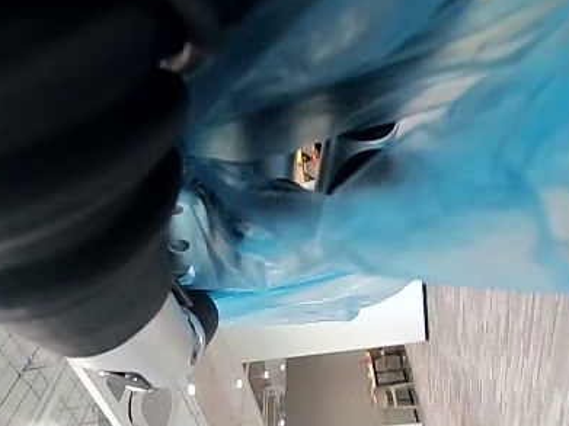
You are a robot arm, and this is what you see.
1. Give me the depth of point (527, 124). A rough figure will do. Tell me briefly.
About 87 millimetres.
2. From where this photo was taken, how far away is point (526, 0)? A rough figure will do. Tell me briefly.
104 millimetres from the camera.
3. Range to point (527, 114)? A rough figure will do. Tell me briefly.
86 millimetres, roughly.
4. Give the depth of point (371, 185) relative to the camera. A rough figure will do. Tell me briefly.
I'd estimate 108 millimetres.
